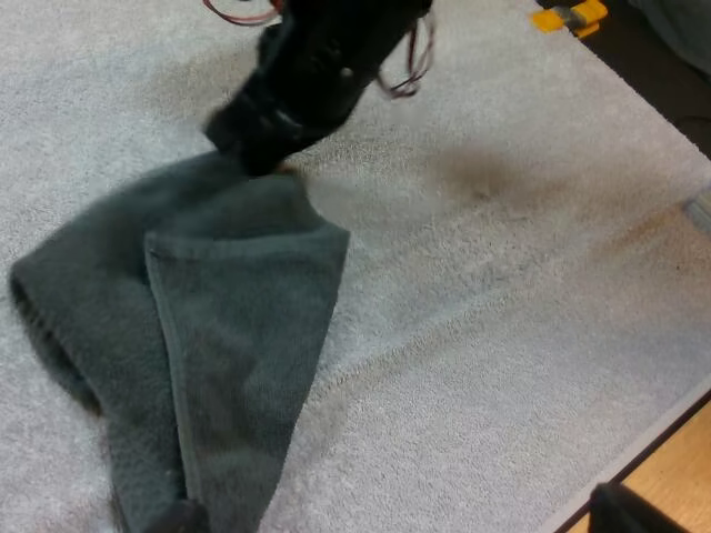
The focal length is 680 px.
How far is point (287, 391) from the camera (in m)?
0.412
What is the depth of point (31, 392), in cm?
37.6
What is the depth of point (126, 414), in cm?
37.3
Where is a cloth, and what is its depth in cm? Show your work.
Location: (176, 305)
Edge pixels: (91, 409), (339, 282)
Span in pixels = √((339 − 91)² + (409 − 282)²) = 279 px
True span ≈ 17.2 cm
Depth = focal length × true span / span in pixels = 680 × 17.2 / 279 = 41.9 cm
